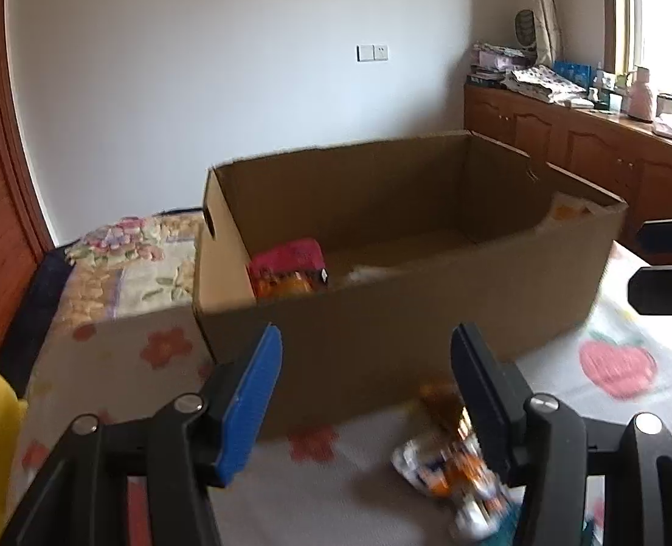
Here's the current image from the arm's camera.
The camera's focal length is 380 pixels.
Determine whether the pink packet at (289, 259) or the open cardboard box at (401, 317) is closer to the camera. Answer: open cardboard box
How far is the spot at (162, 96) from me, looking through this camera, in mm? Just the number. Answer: 1543
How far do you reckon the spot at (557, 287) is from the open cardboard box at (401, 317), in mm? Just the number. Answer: 130
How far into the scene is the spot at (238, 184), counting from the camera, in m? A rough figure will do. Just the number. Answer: 0.37
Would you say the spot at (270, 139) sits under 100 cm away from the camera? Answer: No.
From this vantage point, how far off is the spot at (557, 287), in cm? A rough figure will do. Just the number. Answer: 23
